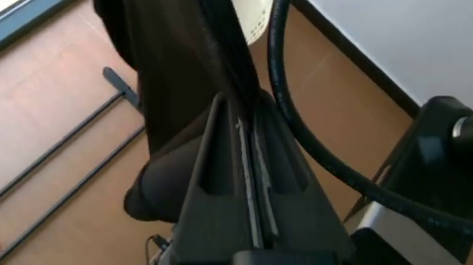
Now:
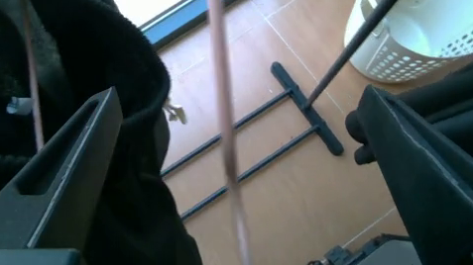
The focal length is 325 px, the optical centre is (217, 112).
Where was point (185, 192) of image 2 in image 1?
[30, 206]
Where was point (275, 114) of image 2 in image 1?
[111, 114]
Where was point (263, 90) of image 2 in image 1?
[97, 95]
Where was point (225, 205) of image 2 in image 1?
[75, 209]
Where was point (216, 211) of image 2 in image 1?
[66, 216]
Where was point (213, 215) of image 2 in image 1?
[64, 221]
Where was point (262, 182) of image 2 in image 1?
[108, 179]
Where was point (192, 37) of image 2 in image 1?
[16, 51]
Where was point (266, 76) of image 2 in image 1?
[98, 81]
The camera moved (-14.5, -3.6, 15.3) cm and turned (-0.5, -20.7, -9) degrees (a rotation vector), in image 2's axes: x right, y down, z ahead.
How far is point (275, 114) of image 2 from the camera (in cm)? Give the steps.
In image 1: (111, 114)
Lens distortion: small
Without the rotation = (111, 114) rotated by (0.5, 20.7, 9) degrees = (233, 104)
Parallax in x = 233 - 275 = -42 px
Pixels from centre = 233 - 217 = 16 px
Depth = (focal length × move right - pixels from centre × move ahead) / parallax = (325 × (-14.5) - 16 × 15.3) / (-42) = (-4712.5 - 244.8) / (-42) = -4957.3 / (-42) = 118.0 cm
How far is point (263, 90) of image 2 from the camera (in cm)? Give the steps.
In image 1: (97, 95)
Lens distortion: small
Without the rotation = (97, 95) rotated by (0.5, 20.7, 9) degrees = (223, 85)
Parallax in x = 223 - 263 = -40 px
Pixels from centre = 223 - 217 = 6 px
Depth = (focal length × move right - pixels from centre × move ahead) / parallax = (325 × (-14.5) - 6 × 15.3) / (-40) = (-4712.5 - 91.8) / (-40) = -4804.3 / (-40) = 120.1 cm
